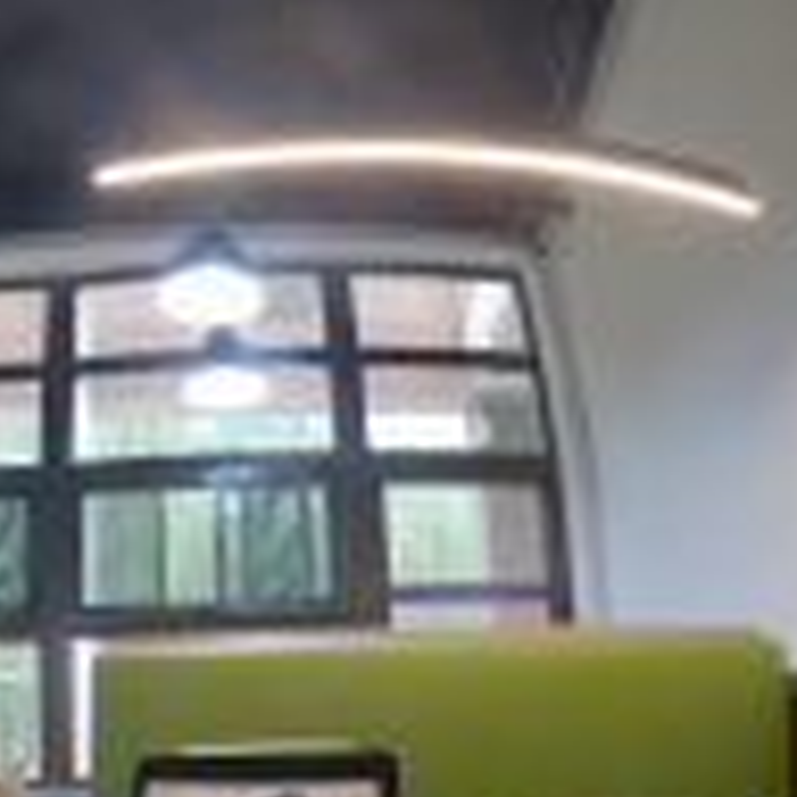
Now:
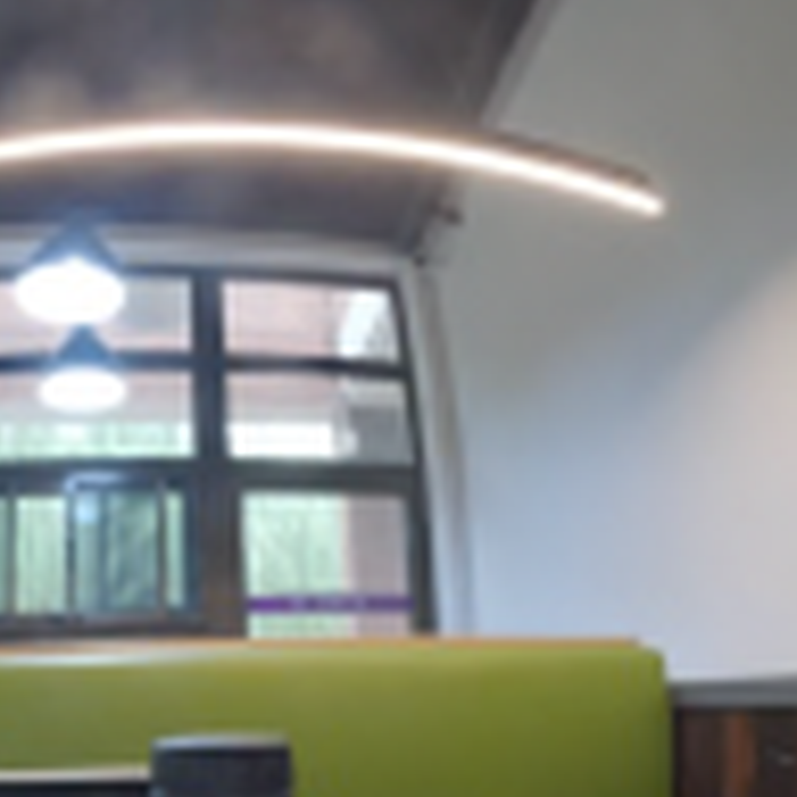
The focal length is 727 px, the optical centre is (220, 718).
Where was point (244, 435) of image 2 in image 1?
[381, 427]
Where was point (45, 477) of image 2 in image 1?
[191, 471]
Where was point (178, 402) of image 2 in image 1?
[314, 396]
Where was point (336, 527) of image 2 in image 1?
[472, 517]
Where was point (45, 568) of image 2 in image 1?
[189, 560]
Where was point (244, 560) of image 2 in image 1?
[387, 551]
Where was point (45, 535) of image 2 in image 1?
[187, 528]
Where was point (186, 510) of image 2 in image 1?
[329, 502]
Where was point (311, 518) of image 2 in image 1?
[447, 509]
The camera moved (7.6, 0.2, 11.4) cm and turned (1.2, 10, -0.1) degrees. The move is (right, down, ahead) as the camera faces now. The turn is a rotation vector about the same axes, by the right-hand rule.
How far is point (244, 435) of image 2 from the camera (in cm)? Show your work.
Same point in image 1: (381, 427)
Lens distortion: too large to triangulate
Depth ≈ 305.3 cm
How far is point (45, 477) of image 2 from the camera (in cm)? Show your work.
Same point in image 1: (191, 471)
Lens distortion: too large to triangulate
Depth ≈ 294.4 cm
